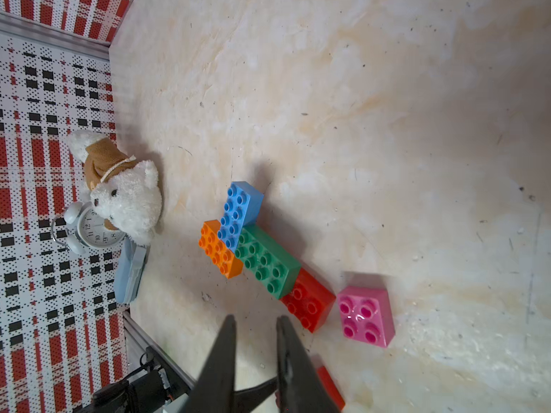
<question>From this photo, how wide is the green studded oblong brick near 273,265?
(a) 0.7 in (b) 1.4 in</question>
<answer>b</answer>
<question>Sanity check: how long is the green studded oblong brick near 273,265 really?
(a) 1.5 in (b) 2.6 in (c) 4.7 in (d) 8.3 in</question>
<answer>b</answer>
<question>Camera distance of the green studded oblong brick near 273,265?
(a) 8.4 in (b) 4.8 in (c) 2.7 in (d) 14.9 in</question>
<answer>a</answer>
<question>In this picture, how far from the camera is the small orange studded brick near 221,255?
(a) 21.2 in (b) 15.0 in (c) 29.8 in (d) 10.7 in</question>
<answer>d</answer>
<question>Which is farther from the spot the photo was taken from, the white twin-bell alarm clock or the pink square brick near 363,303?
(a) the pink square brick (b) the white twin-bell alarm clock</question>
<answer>b</answer>
